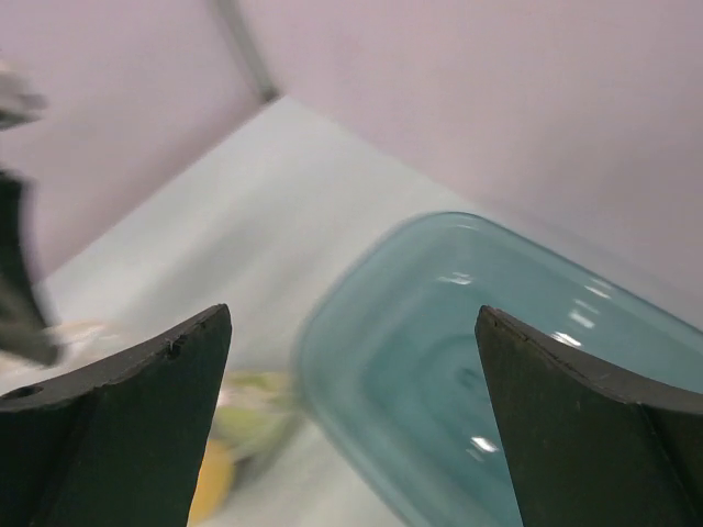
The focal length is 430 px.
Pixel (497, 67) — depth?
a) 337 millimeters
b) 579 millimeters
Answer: a
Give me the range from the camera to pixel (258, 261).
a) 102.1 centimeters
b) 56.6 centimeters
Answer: b
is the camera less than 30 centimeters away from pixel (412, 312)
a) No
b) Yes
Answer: a
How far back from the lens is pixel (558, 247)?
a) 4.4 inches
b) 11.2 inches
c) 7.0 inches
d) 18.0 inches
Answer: d
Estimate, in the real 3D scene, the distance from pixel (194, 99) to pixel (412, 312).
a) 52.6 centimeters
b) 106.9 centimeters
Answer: a
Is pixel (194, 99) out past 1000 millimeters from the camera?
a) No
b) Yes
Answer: a
